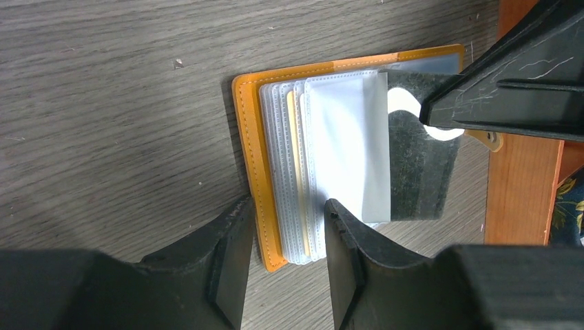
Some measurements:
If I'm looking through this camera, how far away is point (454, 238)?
~269 millimeters
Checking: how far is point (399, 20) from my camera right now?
~173 millimeters
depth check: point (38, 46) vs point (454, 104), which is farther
point (454, 104)
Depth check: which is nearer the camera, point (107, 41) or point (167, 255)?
point (167, 255)
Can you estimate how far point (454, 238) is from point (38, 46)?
~306 millimeters
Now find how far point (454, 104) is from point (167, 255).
~146 millimeters
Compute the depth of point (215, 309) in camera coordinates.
~73 millimeters
